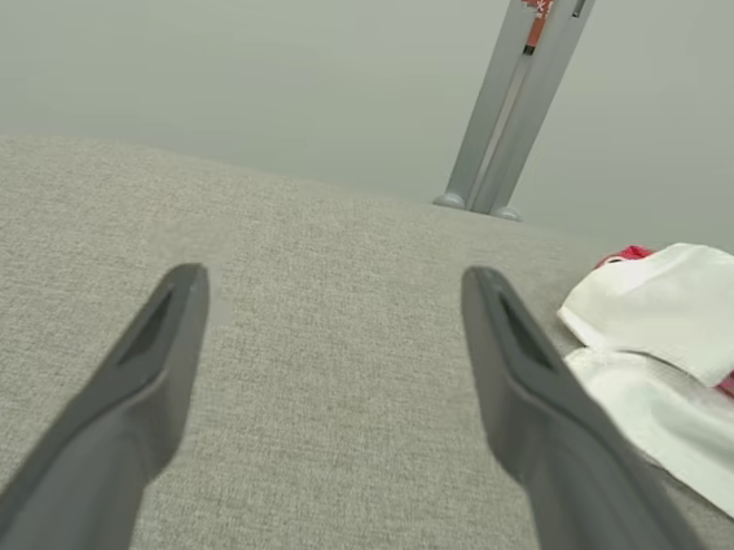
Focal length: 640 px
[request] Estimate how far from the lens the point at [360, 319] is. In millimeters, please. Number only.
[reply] 305
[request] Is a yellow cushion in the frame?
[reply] no
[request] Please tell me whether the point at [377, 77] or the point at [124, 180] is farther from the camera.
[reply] point at [377, 77]
